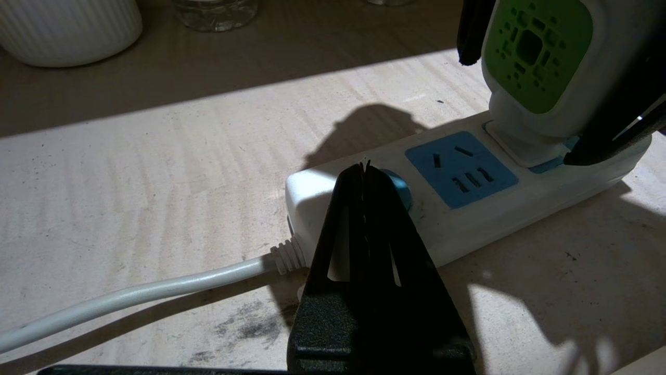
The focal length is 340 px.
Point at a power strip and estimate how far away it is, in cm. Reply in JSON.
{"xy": [482, 197], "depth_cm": 12.4}
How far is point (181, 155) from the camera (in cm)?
16.8
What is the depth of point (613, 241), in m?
0.145
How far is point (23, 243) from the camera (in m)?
0.140
